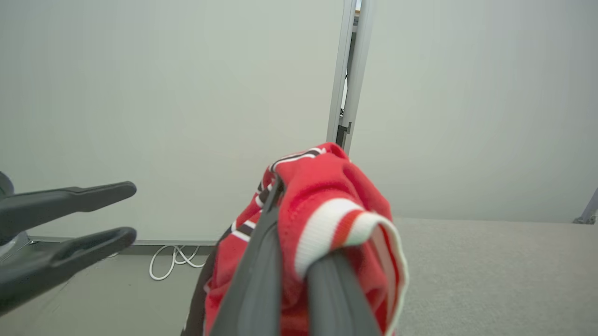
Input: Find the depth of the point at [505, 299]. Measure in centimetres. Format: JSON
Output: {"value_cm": 27.8}
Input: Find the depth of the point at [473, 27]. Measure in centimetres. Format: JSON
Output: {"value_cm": 58.0}
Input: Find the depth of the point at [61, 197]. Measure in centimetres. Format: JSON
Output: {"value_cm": 12.2}
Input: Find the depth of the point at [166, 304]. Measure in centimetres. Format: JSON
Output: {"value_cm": 62.1}
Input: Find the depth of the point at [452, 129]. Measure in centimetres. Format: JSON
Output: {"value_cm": 68.8}
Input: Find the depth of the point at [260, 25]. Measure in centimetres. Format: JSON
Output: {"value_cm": 54.7}
